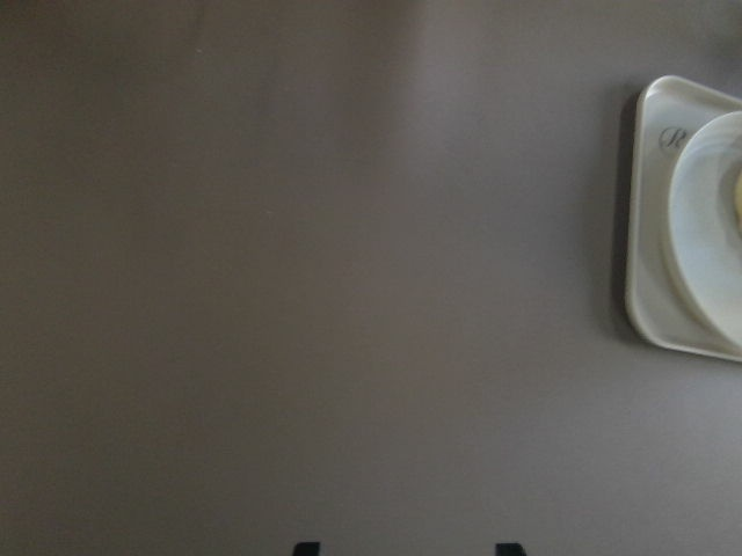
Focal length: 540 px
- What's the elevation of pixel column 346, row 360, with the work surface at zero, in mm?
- 0 mm.
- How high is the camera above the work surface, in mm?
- 301 mm.
